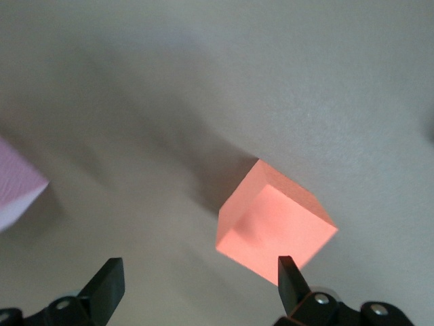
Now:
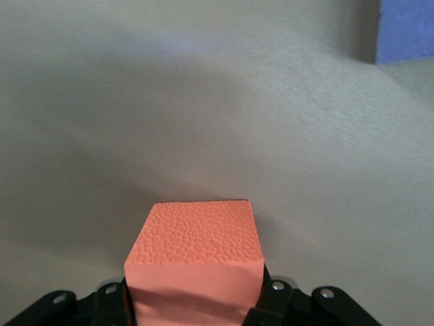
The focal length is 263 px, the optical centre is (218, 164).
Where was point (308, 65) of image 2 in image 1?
[408, 139]
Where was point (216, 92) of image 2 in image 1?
[347, 130]
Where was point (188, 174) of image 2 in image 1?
[301, 171]
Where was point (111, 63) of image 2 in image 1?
[295, 82]
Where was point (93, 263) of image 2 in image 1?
[201, 202]
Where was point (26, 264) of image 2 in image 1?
[153, 183]
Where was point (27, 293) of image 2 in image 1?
[140, 203]
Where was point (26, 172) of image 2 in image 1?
[196, 122]
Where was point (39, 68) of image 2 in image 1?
[248, 63]
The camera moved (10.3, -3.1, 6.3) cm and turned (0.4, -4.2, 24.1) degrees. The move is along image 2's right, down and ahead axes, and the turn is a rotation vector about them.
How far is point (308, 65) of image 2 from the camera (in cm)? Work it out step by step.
Match in image 1: (408, 139)
Lens distortion: small
With the camera's turn undone = (408, 139) rotated by (-0.4, 4.2, -24.1) degrees = (410, 56)
Parallax in x = 410 − 308 = 102 px
Pixels from centre = 410 − 218 = 192 px
Depth = (focal length × move right − pixels from centre × move ahead) ÷ parallax = (263 × 10.3 − 192 × 6.3) ÷ 102 = (2708.9 − 1209.6) ÷ 102 = 1499.3 ÷ 102 = 14.7 cm
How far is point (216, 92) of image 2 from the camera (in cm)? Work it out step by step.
Match in image 1: (347, 130)
Lens distortion: small
With the camera's turn undone = (347, 130) rotated by (-0.4, 4.2, -24.1) degrees = (345, 75)
Parallax in x = 345 − 216 = 129 px
Pixels from centre = 345 − 218 = 127 px
Depth = (focal length × move right − pixels from centre × move ahead) ÷ parallax = (263 × 10.3 − 127 × 6.3) ÷ 129 = (2708.9 − 800.1) ÷ 129 = 1908.8 ÷ 129 = 14.8 cm
